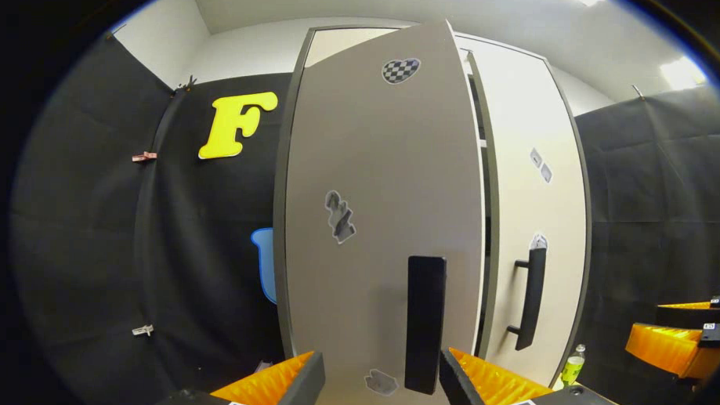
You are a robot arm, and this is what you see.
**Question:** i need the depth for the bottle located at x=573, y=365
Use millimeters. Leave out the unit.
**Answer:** 393

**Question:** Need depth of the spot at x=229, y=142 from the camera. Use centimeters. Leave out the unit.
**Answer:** 86.3

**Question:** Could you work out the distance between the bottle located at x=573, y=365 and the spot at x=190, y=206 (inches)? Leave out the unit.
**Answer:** 56.9

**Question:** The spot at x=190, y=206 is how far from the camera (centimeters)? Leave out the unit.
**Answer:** 76.6

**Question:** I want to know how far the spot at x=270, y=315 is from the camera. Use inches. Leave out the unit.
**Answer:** 31.0

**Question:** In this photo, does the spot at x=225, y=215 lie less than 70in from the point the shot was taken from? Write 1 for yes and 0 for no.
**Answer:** 1

